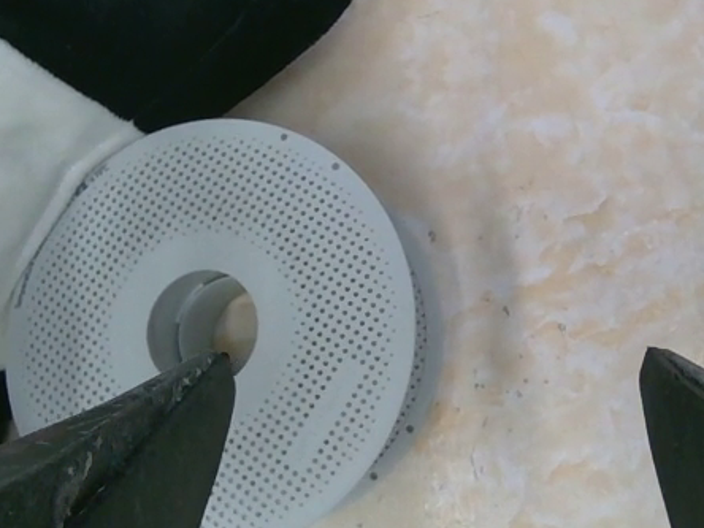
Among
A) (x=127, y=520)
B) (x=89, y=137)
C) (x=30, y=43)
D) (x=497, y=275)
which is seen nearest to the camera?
(x=127, y=520)

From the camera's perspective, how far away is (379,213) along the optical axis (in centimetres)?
30.7

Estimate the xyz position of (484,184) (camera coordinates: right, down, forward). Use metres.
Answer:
(0.072, -0.043, 0.363)

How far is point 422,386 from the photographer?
35.5 cm

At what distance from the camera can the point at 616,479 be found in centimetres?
31.8

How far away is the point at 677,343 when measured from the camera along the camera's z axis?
0.319 meters

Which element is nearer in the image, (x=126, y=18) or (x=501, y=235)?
(x=126, y=18)

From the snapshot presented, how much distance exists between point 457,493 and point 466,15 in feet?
0.855

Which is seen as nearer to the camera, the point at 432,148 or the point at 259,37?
the point at 259,37

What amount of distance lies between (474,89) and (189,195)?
0.162 meters

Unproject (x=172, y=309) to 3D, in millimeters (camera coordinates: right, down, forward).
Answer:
(-86, 23, 350)

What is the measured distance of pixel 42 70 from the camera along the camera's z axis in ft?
0.997

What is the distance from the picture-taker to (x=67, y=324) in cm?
34.5

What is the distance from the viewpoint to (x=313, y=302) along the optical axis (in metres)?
0.309

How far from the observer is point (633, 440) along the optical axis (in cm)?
31.9

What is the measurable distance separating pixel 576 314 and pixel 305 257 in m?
0.139

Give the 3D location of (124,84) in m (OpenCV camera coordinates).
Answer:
(-0.099, -0.079, 0.321)

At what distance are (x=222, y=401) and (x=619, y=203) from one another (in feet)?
0.858

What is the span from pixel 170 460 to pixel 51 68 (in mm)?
237

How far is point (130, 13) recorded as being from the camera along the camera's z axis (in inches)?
12.21

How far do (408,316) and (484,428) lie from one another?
8.8 cm

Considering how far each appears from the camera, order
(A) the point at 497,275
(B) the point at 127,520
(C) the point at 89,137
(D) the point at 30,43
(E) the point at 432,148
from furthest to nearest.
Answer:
(E) the point at 432,148
(A) the point at 497,275
(C) the point at 89,137
(D) the point at 30,43
(B) the point at 127,520

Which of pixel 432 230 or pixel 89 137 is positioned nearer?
pixel 89 137
